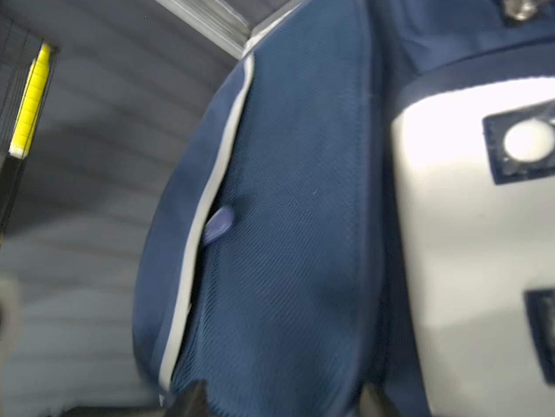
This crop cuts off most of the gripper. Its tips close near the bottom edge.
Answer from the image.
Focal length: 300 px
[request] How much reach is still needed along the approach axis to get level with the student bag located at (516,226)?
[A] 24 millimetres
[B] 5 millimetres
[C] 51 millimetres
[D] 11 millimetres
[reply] [A]
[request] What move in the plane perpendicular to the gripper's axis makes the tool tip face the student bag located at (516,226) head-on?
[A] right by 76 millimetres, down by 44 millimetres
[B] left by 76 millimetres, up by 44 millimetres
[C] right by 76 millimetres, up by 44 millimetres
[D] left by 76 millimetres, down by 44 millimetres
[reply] [C]
